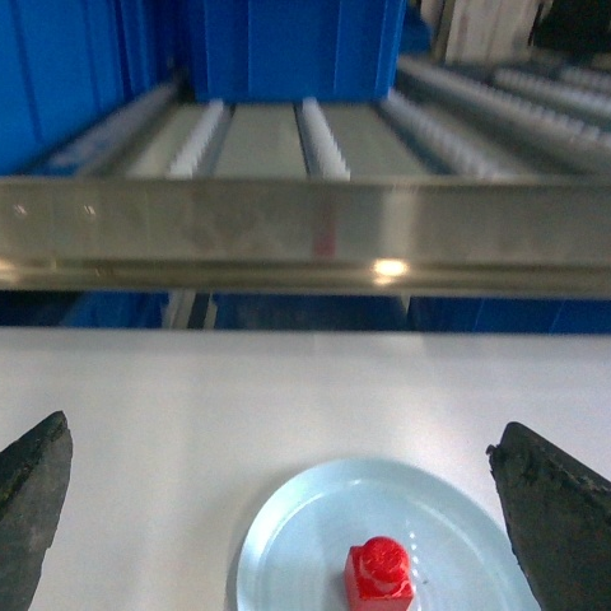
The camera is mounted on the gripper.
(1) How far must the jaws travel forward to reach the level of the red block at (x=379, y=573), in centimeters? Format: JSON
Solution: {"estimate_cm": 10.4}
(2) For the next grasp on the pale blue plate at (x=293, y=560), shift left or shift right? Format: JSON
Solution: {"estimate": "right"}
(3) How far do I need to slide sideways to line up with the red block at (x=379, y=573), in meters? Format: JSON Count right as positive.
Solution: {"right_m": 0.070}
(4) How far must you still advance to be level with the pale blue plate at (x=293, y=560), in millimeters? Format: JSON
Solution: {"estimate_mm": 136}
